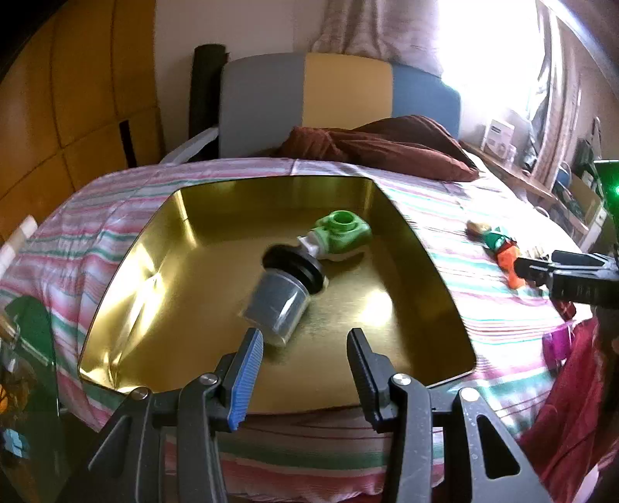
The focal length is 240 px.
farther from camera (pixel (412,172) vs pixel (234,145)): pixel (234,145)
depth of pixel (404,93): 29.7 inches
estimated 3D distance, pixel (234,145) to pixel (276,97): 11.2 inches
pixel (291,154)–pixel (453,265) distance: 16.3 inches
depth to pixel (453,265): 10.3 inches
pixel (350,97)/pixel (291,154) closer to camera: pixel (291,154)
